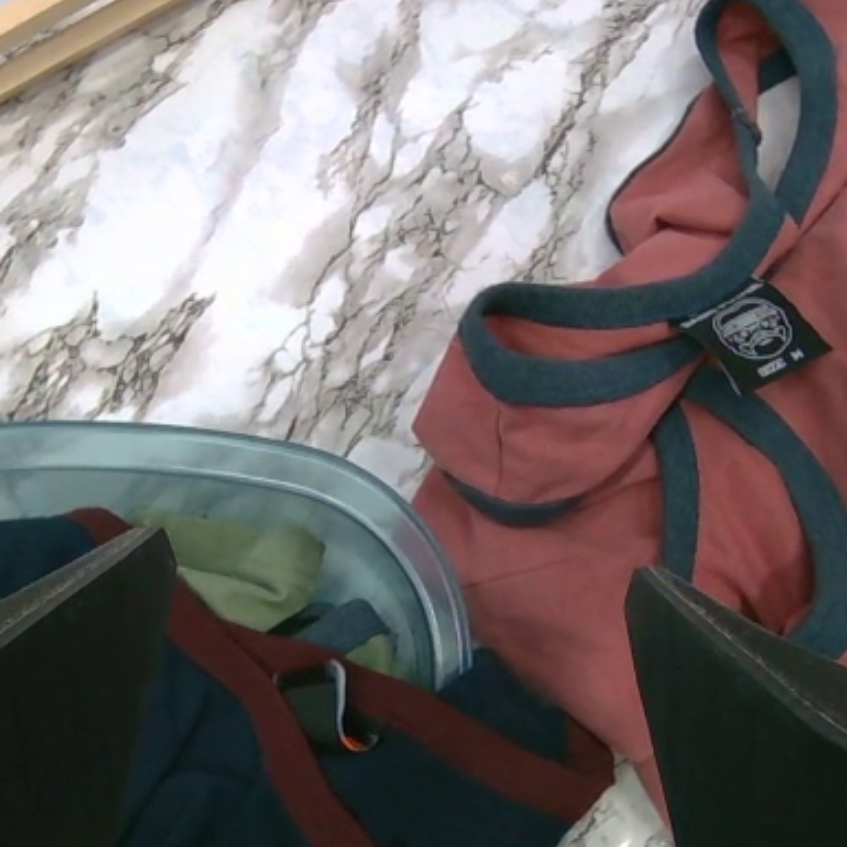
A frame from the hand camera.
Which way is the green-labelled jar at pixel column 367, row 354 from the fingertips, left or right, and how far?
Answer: This photo doesn't show any green-labelled jar.
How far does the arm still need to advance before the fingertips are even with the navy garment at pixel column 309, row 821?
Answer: Something like 0.008 m.
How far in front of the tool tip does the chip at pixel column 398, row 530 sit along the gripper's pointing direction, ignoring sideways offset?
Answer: This image doesn't seem to have a chip in it.
